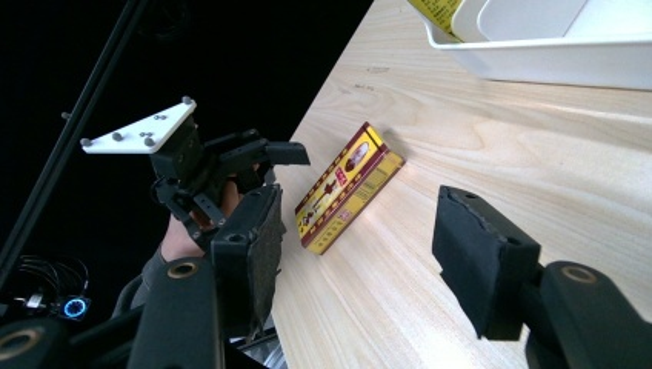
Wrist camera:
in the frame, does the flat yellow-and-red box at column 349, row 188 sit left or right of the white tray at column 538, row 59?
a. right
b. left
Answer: b
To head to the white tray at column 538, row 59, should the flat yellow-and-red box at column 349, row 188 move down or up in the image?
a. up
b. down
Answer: a
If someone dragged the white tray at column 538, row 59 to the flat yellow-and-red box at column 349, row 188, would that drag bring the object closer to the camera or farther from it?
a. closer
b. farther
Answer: b
